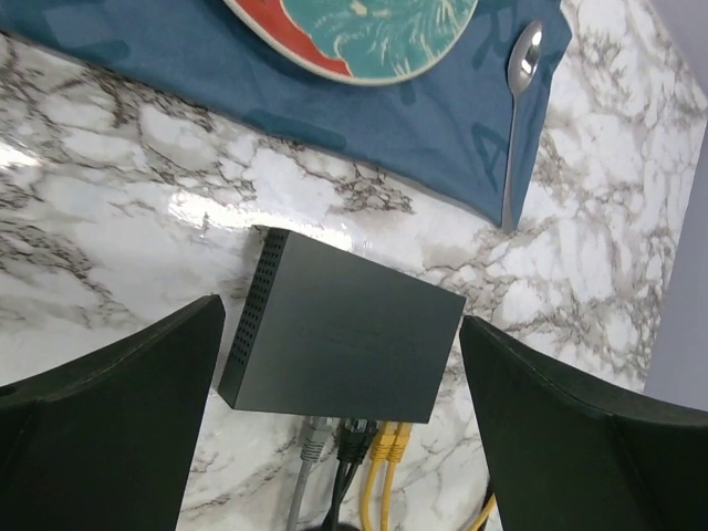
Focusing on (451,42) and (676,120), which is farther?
(676,120)

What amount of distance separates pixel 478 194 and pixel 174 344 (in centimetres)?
27.2

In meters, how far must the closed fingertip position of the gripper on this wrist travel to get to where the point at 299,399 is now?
0.117

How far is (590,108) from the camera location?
443 millimetres

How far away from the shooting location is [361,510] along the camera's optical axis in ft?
1.055

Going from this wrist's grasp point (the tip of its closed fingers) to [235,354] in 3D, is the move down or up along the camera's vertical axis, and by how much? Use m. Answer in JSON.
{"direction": "down", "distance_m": 0.027}

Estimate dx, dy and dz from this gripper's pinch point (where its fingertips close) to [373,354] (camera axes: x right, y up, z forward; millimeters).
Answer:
(17, -35, 128)

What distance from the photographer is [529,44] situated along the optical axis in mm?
341

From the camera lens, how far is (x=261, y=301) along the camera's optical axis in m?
0.233

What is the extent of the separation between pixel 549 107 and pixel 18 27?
392 millimetres

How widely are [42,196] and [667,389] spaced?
801 millimetres

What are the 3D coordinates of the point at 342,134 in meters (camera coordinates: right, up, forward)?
(-0.008, 0.079, 0.252)

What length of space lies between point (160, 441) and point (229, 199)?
0.154 m

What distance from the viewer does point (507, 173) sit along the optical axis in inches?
14.34

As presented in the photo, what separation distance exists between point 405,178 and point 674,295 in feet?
1.962

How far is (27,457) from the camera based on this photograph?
0.063 metres

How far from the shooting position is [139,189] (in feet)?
0.680

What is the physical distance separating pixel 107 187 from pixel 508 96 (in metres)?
0.303

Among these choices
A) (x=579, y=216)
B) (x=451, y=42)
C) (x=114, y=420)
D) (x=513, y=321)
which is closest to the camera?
(x=114, y=420)

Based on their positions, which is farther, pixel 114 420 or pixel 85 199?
pixel 85 199

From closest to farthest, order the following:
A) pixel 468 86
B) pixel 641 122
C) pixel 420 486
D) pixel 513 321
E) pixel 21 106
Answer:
pixel 21 106
pixel 468 86
pixel 420 486
pixel 513 321
pixel 641 122

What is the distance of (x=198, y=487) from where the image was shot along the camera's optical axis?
0.809 ft

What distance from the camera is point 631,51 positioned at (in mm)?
479

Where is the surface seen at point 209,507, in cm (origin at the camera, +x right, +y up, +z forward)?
(-8.7, -13.9, 25.3)

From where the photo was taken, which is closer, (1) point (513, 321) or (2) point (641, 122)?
(1) point (513, 321)

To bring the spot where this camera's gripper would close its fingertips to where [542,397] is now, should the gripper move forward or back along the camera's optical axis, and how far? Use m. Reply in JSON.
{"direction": "back", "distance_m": 0.067}

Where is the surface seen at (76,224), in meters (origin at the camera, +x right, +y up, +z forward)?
(-0.127, 0.021, 0.194)
